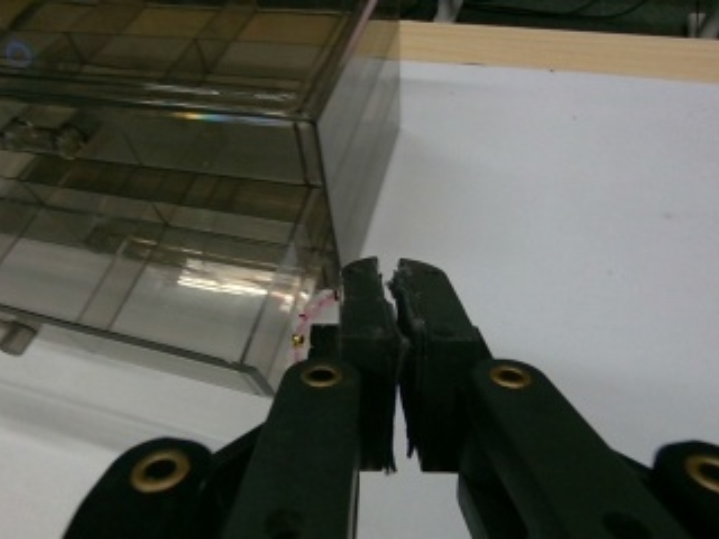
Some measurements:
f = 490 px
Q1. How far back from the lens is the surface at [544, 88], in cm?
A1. 32.3 cm

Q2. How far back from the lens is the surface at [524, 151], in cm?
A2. 28.9 cm

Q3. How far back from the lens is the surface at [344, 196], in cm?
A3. 20.5 cm

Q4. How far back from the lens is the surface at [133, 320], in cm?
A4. 23.7 cm

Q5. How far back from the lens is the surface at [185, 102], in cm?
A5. 16.5 cm

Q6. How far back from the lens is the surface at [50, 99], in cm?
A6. 17.7 cm

